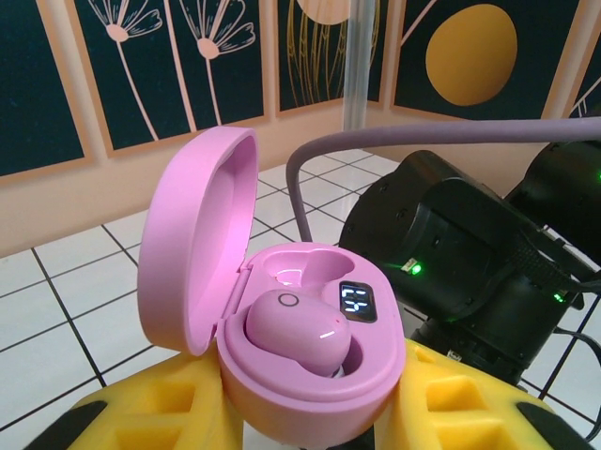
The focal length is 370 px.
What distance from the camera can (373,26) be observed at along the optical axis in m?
0.829

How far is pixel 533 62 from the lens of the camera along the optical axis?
25.28 inches

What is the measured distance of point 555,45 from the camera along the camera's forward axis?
61.3 cm

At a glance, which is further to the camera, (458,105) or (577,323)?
(458,105)

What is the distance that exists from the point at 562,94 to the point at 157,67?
2.223ft

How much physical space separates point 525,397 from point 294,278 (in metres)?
0.061

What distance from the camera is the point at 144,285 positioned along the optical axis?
0.181 ft

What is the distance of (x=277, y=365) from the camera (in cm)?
6.7

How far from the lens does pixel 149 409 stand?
0.067m

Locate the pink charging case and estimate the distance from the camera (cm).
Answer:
(221, 272), 9.6 cm

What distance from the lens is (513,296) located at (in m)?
0.183

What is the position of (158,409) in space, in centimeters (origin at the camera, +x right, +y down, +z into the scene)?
(-2.7, 3.5, 7.0)

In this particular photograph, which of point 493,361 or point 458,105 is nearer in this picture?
point 493,361

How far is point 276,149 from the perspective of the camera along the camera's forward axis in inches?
32.46

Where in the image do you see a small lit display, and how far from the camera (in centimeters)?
[357,302], 8.7 centimeters

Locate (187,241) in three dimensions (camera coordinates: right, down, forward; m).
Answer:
(-0.016, 0.002, 0.054)

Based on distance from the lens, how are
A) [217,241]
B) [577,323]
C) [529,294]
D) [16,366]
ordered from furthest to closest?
1. [577,323]
2. [16,366]
3. [529,294]
4. [217,241]

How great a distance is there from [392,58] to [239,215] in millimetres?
845

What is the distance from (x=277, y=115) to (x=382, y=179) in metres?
0.644
